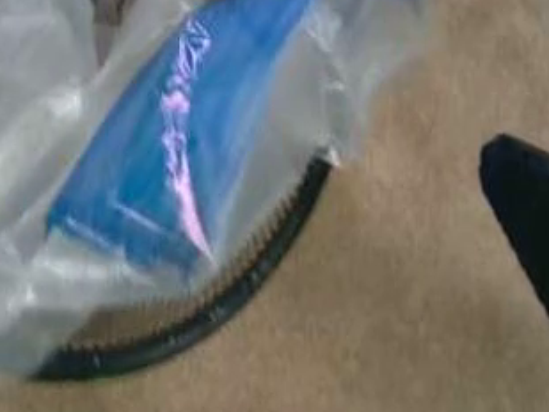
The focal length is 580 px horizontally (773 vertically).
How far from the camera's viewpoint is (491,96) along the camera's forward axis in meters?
0.724

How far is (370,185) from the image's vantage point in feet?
2.124

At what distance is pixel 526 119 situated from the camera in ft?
2.356

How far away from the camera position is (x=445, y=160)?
0.677 metres

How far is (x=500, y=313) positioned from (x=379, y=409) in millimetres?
147

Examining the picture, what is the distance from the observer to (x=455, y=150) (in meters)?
0.685

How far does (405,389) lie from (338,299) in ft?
0.268

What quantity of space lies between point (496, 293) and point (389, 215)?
0.110 meters

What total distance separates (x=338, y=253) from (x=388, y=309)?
0.197ft

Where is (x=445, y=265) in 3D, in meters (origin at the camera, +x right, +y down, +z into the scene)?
(0.165, 0.042, 0.624)

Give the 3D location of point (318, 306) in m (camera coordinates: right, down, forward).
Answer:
(0.040, 0.071, 0.583)

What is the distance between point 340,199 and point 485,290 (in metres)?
0.149

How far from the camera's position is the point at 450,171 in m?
0.672

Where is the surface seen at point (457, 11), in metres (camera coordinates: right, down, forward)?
(0.228, -0.186, 0.773)

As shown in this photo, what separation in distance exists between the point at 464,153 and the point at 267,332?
0.279m

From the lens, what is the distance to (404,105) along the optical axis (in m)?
0.699

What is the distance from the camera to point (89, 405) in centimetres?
50.1

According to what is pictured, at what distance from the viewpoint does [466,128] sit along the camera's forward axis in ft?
2.298
